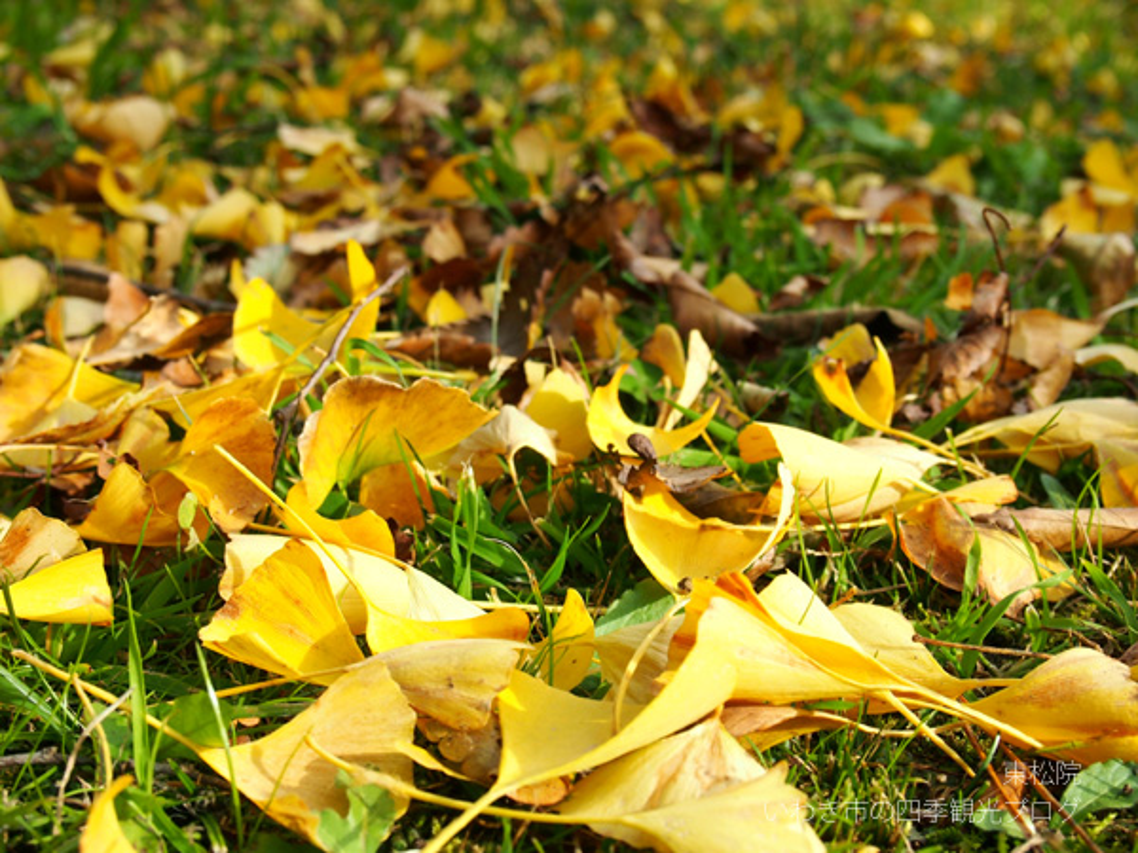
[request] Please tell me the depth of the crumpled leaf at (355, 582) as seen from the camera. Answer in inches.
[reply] About 14.0 inches.
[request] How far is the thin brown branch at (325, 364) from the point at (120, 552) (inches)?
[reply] I'd say 2.8 inches.
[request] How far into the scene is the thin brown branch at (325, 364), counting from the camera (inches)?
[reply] Somewhere near 16.4 inches.
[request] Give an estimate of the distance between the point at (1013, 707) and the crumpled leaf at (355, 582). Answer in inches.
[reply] Estimated: 6.0 inches.
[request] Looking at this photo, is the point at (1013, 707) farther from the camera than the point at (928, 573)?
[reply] nope
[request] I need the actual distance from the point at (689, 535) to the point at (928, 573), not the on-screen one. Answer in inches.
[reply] I'd say 2.7 inches.
